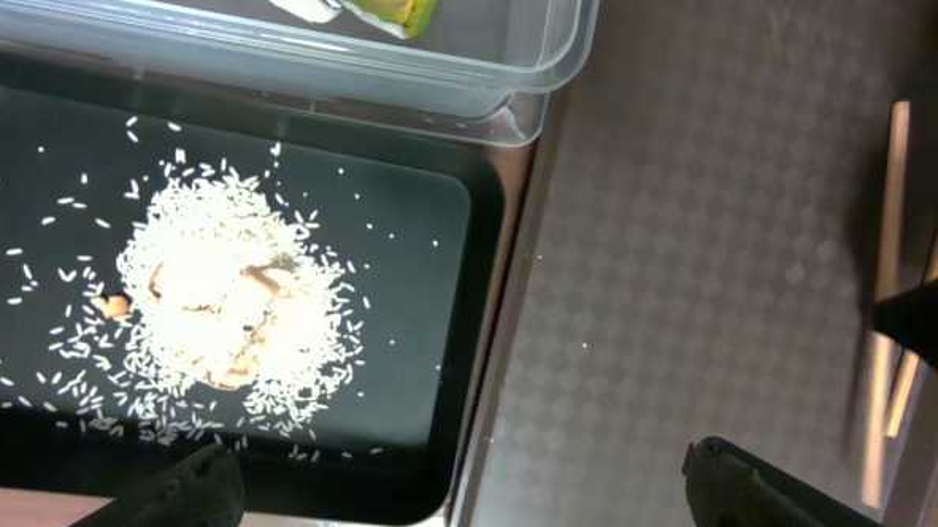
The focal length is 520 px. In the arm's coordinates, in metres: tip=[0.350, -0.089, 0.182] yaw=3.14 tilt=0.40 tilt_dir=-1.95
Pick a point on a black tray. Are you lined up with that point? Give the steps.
Black tray: pixel (34, 103)
Spot straight below the gripper: (404, 320)
Gap right in the picture ≈ -0.178 m
Gap up in the picture ≈ 0.107 m
Picture right, in the arm's axes = (cos(yaw), sin(yaw)) = (cos(3.14), sin(3.14)) = (-1.000, 0.002)
Picture up, in the arm's axes = (-sin(yaw), cos(yaw)) = (-0.002, -1.000)
Move = gap right × picture right + gap up × picture up = -0.178 × (-1.000, 0.002) + 0.107 × (-0.002, -1.000) = (0.178, -0.107) m
Target = tip + move = (0.350, -0.089) + (0.178, -0.107) = (0.528, -0.196) m
Length of the move = √(0.178² + (-0.107)²) = 0.208 m
Lined up (within 0.02 m)? 0.208 ≥ 0.02, so no
